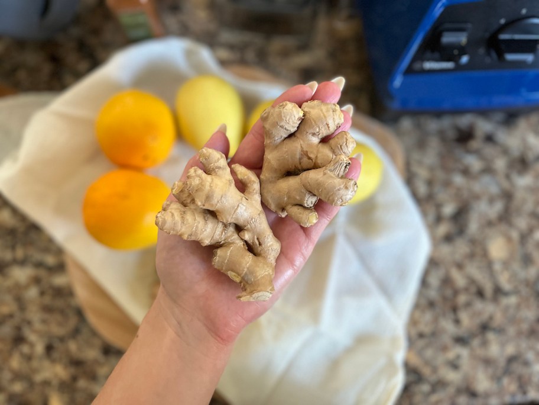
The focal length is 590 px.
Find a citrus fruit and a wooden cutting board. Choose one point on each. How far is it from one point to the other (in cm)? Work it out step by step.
Citrus fruit: at (124, 208), depth: about 49.9 cm
Wooden cutting board: at (105, 304), depth: about 56.8 cm
Difference in the image plane: about 10.0 cm
Depth difference = 56.8 - 49.9 = 6.9 cm
Distance = sqrt(difference in the image plane^2 + depth difference^2) = sqrt(10.0^2 + 6.9^2) = 12.1 cm
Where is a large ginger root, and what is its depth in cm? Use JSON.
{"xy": [225, 222], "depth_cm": 42.1}
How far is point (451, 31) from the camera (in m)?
0.472
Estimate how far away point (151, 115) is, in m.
0.541
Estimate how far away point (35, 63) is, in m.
0.684
